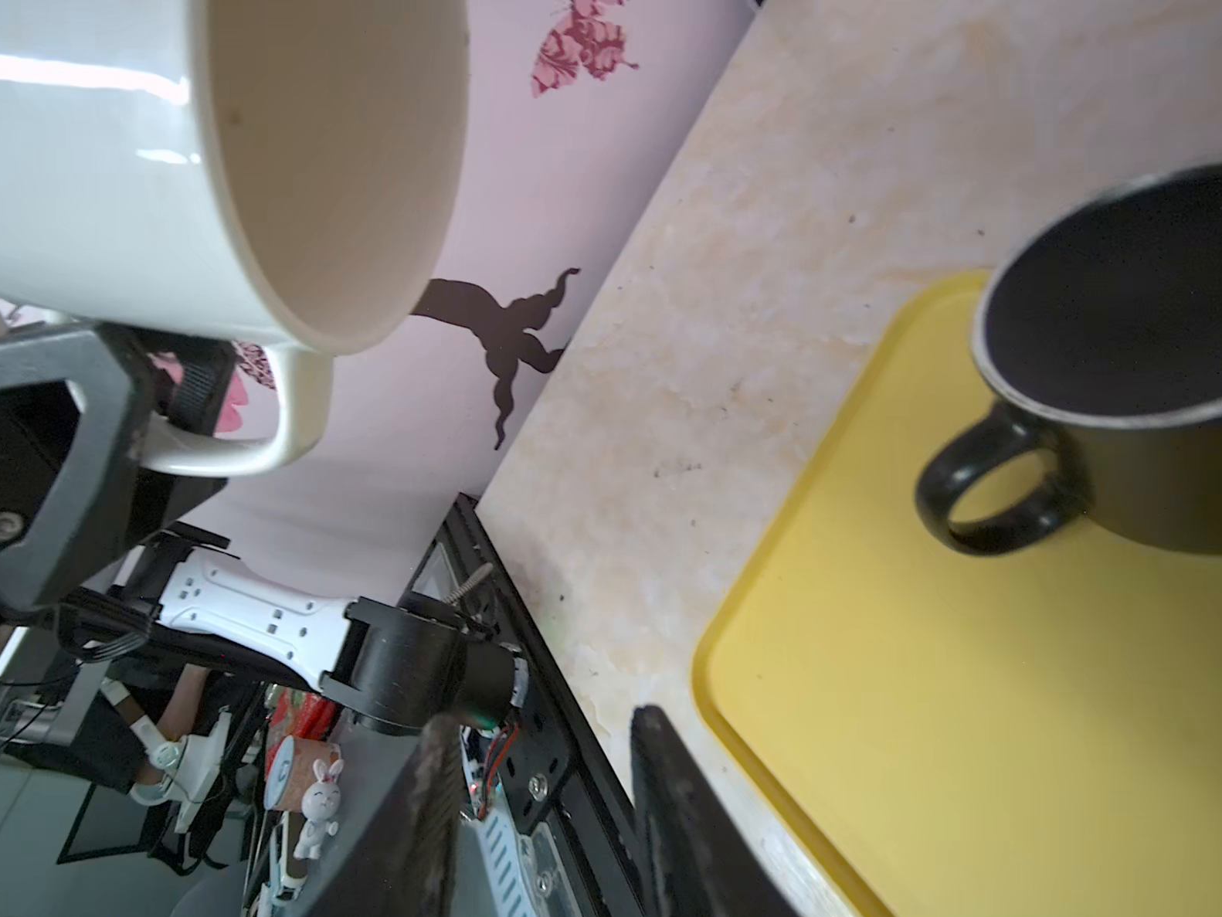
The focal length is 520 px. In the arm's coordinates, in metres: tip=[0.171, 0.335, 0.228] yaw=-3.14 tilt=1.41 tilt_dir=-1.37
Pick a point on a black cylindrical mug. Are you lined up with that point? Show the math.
Black cylindrical mug: at (1138, 333)
Going straight down, the gripper lands at: (999, 892)
Offset right in the image: about 0.126 m
Offset up in the image: about 0.088 m
Image right, in the arm's axes = (cos(yaw), sin(yaw)) = (cos(-3.14), sin(-3.14)) = (-1.000, -0.002)
Image up, in the arm's axes = (-sin(yaw), cos(yaw)) = (0.002, -1.000)
Move = offset right * image right + offset up * image up = 0.126 * (-1.000, -0.002) + 0.088 * (0.002, -1.000) = (-0.126, -0.088) m
Goal = tip + move = (0.171, 0.335) + (-0.126, -0.088) = (0.045, 0.247) m
Distance to move = sqrt((-0.126)^2 + (-0.088)^2) = 0.154 m
Lined up (within 0.02 m)? 0.154 >= 0.02, so no
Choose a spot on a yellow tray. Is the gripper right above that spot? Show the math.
Yellow tray: at (1020, 735)
Going straight down, the gripper lands at: (999, 892)
Offset right in the image: about 0.033 m
Offset up in the image: about 0.039 m
Image right, in the arm's axes = (cos(yaw), sin(yaw)) = (cos(-3.14), sin(-3.14)) = (-1.000, -0.002)
Image up, in the arm's axes = (-sin(yaw), cos(yaw)) = (0.002, -1.000)
Move = offset right * image right + offset up * image up = 0.033 * (-1.000, -0.002) + 0.039 * (0.002, -1.000) = (-0.033, -0.039) m
Goal = tip + move = (0.171, 0.335) + (-0.033, -0.039) = (0.138, 0.296) m
Distance to move = sqrt((-0.033)^2 + (-0.039)^2) = 0.051 m
Lined up (within 0.02 m)? 0.051 >= 0.02, so no
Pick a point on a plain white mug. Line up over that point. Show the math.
Plain white mug: at (175, 165)
Going straight down, the gripper lands at: (999, 892)
Offset right in the image: about 0.034 m (measured in the arm's xy plane; from this camera angle, the point appears left of the landing spot)
Offset up in the image: about 0.035 m
Image right, in the arm's axes = (cos(yaw), sin(yaw)) = (cos(-3.14), sin(-3.14)) = (-1.000, -0.002)
Image up, in the arm's axes = (-sin(yaw), cos(yaw)) = (0.002, -1.000)
Move = offset right * image right + offset up * image up = 0.034 * (-1.000, -0.002) + 0.035 * (0.002, -1.000) = (-0.034, -0.035) m
Goal = tip + move = (0.171, 0.335) + (-0.034, -0.035) = (0.137, 0.300) m
Distance to move = sqrt((-0.034)^2 + (-0.035)^2) = 0.049 m
Already lined up (within 0.02 m)? 0.049 >= 0.02, so no
